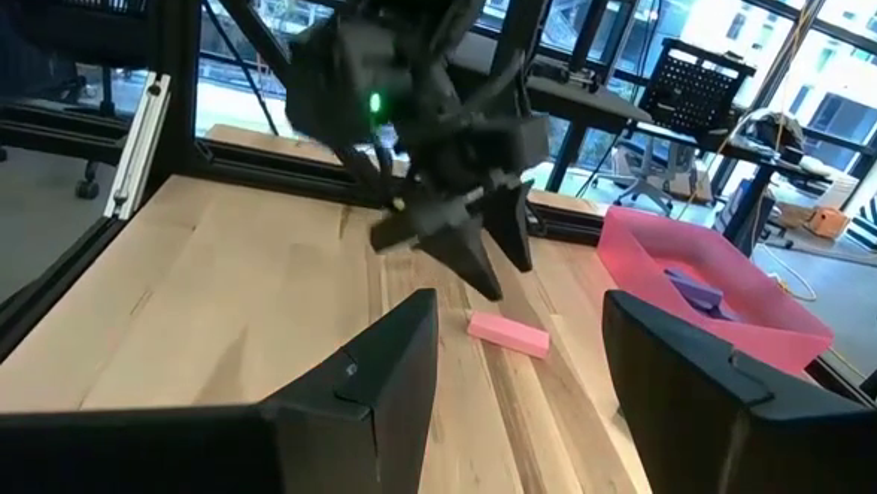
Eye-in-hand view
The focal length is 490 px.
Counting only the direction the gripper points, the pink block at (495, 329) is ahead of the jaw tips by 28 cm.
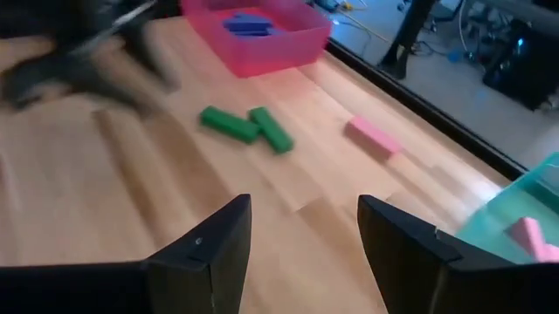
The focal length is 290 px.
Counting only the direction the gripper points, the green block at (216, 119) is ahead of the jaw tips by 25 cm.
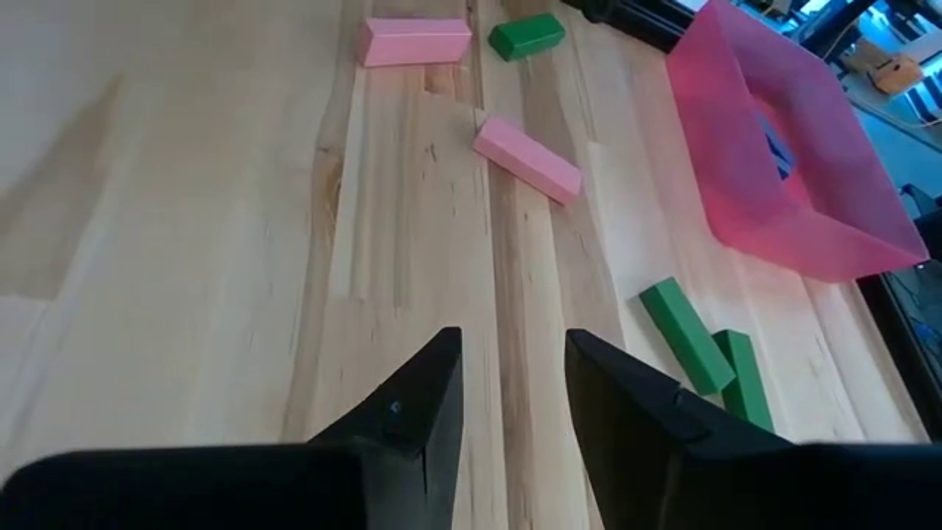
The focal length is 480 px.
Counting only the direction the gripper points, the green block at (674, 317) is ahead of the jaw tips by 17 cm.
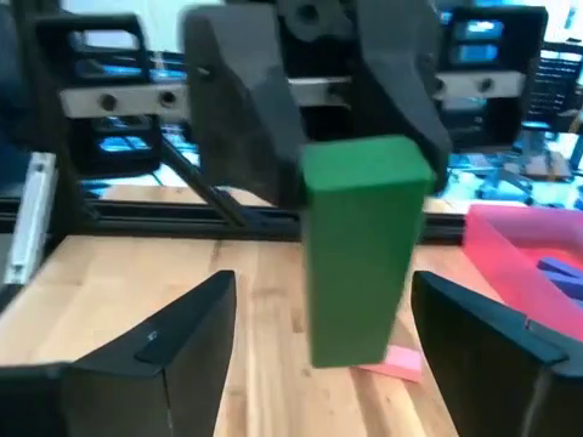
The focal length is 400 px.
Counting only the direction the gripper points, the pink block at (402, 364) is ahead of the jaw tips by 17 cm.
